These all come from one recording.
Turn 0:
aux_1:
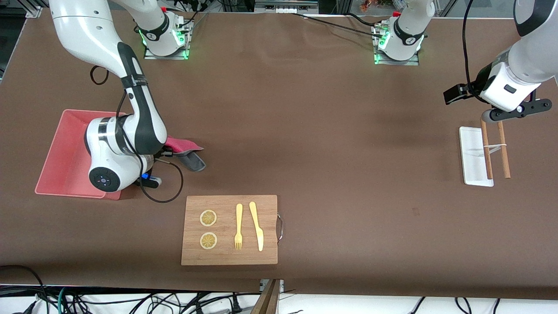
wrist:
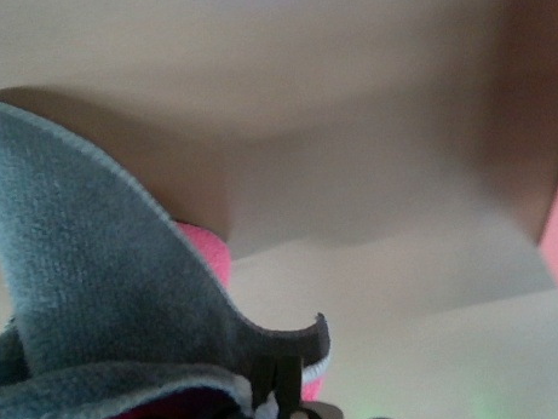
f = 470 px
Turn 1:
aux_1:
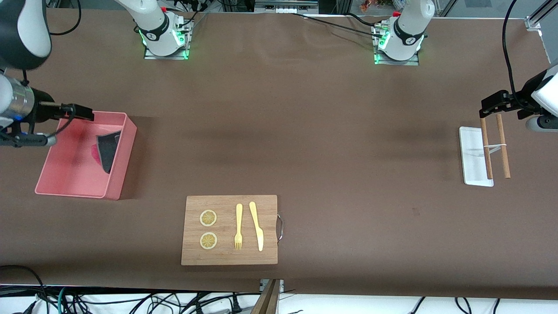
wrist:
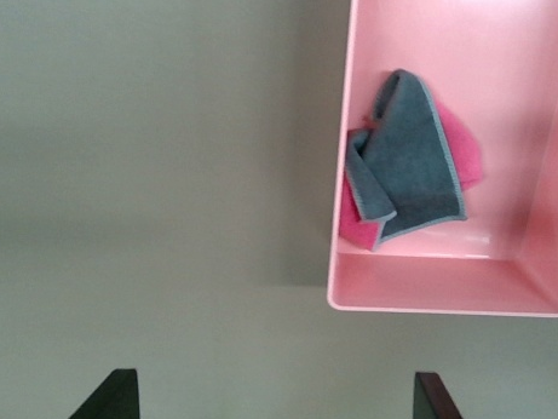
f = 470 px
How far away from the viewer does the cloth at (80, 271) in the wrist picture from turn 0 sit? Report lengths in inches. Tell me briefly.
Around 6.3 in.
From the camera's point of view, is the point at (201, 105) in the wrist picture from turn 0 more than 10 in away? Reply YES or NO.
NO
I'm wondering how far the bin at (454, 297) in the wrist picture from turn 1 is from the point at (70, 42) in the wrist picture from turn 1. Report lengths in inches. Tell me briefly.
Straight line: 17.7 in.
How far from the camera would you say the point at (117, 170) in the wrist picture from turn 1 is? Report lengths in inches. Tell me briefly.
Roughly 19.9 in.
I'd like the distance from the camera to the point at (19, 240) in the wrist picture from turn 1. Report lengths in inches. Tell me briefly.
Roughly 21.3 in.
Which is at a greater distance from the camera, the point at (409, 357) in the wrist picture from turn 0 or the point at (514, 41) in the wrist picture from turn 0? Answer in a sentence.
The point at (409, 357) in the wrist picture from turn 0 is further away.
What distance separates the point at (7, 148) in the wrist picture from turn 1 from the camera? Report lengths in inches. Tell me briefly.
Looks like 19.8 in.
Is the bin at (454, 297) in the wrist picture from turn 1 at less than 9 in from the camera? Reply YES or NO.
NO
